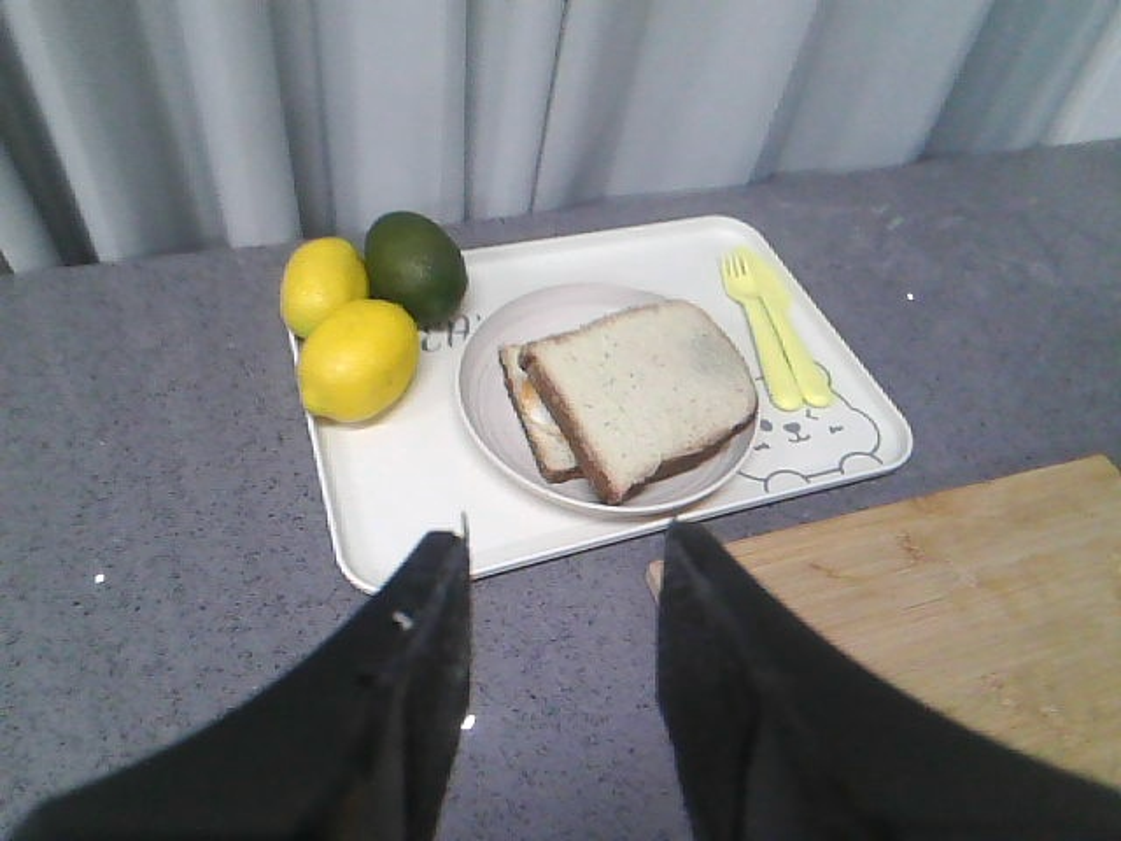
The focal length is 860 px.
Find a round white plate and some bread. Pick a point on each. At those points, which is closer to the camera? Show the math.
Round white plate: at (531, 316), depth ≈ 61.7 cm
Bread: at (648, 389), depth ≈ 51.7 cm
Depths: 51.7 < 61.7
Closer: bread
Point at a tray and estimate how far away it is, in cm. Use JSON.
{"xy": [407, 473], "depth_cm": 51.5}
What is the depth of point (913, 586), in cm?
48.1
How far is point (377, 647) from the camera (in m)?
0.083
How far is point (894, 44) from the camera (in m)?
0.767
